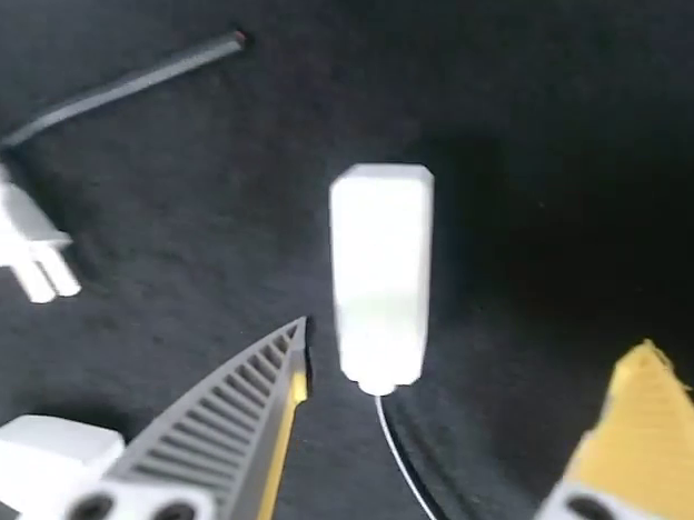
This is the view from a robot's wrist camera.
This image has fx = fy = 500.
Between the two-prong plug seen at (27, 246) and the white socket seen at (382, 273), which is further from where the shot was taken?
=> The two-prong plug sits farther back.
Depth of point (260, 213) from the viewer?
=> The depth is 14.8 centimetres.
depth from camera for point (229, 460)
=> Close to 8.4 centimetres.
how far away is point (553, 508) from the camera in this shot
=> 7.0 centimetres from the camera.
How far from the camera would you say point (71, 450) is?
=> That's 16.5 centimetres.
